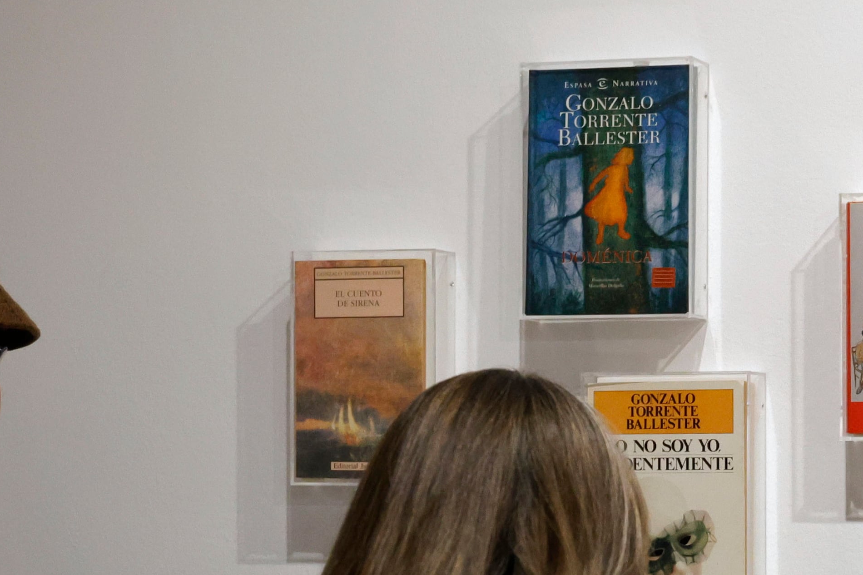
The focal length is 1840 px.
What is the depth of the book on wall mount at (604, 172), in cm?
245.3
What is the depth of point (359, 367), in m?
2.533
